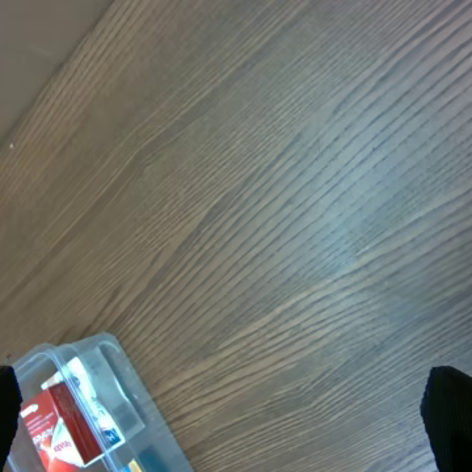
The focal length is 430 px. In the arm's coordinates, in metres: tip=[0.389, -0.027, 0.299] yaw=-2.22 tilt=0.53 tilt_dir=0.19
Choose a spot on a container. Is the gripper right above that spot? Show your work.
Container: pixel (80, 384)
Going straight down, the gripper lands at: (357, 249)
Error right in the picture ~ -0.251 m
Error up in the picture ~ -0.143 m
Picture right, in the arm's axes = (cos(yaw), sin(yaw)) = (cos(-2.22), sin(-2.22)) = (-0.605, -0.797)
Picture up, in the arm's axes = (-sin(yaw), cos(yaw)) = (0.797, -0.605)
Move = error right * picture right + error up * picture up = -0.251 * (-0.605, -0.797) + (-0.143) * (0.797, -0.605) = (0.038, 0.287) m
Goal = tip + move = (0.389, -0.027) + (0.038, 0.287) = (0.427, 0.260) m
Distance to move = sqrt(0.038**2 + 0.287**2) = 0.290 m
Lined up (within 0.02 m)? 0.290 >= 0.02, so no
